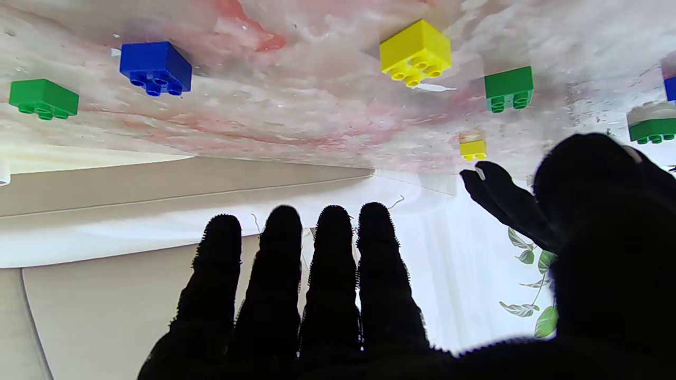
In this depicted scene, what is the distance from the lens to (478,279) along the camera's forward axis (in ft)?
2.37

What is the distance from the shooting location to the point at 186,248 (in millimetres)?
459

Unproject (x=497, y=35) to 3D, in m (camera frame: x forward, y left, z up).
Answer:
(0.182, -0.108, 0.098)

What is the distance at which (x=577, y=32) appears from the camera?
0.18 meters

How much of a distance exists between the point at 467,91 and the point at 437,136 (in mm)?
138

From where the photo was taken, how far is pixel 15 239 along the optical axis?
1.208ft

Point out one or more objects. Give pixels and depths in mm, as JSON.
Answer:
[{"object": "yellow brick", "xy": [416, 52], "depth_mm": 167}, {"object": "blue brick", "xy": [156, 65], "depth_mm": 181}]

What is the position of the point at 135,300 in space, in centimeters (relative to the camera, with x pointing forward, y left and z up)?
(42.1, 28.4, -16.4)

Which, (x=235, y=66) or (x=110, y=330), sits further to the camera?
(x=110, y=330)

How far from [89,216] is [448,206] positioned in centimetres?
71.9

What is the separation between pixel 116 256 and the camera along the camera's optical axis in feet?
1.37

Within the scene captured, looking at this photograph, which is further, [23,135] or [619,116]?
[23,135]

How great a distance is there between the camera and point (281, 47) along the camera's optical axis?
191 mm

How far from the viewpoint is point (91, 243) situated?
0.40 meters

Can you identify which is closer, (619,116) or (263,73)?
(263,73)

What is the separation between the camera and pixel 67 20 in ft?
0.53

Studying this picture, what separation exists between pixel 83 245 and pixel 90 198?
0.07 metres

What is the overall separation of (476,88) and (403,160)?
0.974 feet
